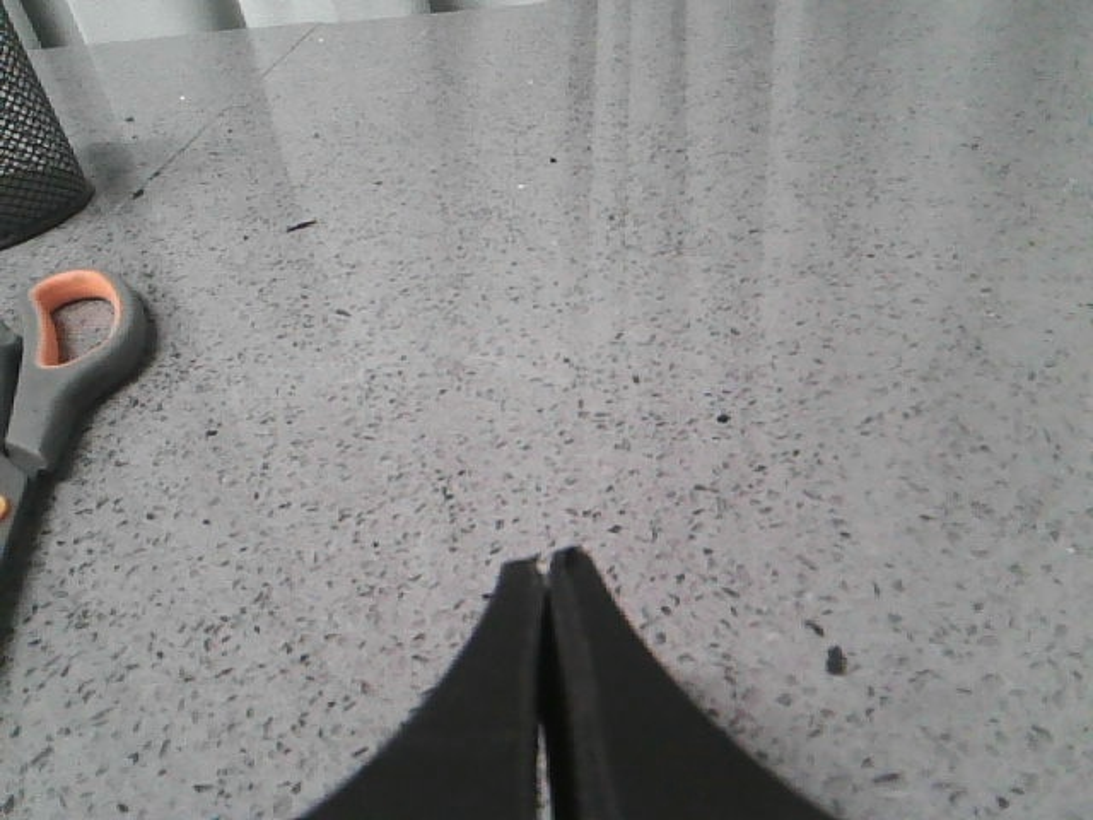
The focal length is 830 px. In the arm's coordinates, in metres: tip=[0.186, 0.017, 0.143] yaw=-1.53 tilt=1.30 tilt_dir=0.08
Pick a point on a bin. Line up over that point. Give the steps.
Bin: at (31, 154)
Where the gripper would land: (594, 773)
Offset right in the image ≈ -0.206 m
Offset up in the image ≈ 0.256 m
Image right, in the arm's axes = (cos(yaw), sin(yaw)) = (cos(-1.53), sin(-1.53)) = (0.041, -0.999)
Image up, in the arm's axes = (-sin(yaw), cos(yaw)) = (0.999, 0.041)
Move = offset right · image right + offset up · image up = -0.206 · (0.041, -0.999) + 0.256 · (0.999, 0.041) = (0.247, 0.216) m
Goal = tip + move = (0.186, 0.017) + (0.247, 0.216) = (0.433, 0.233) m
Length of the move = √(0.247² + 0.216²) = 0.328 m
Lined up already (within 0.02 m)? 0.328 ≥ 0.02, so no
